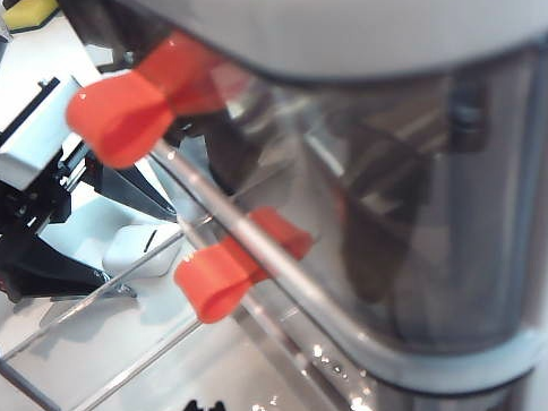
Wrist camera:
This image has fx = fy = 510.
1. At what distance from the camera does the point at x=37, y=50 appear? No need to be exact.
78cm
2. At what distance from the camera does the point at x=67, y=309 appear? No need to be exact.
37cm
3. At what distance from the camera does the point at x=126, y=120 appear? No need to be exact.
9cm
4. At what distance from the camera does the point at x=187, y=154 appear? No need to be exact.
11cm
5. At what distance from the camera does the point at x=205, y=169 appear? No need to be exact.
10cm
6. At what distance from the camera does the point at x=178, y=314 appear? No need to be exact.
34cm
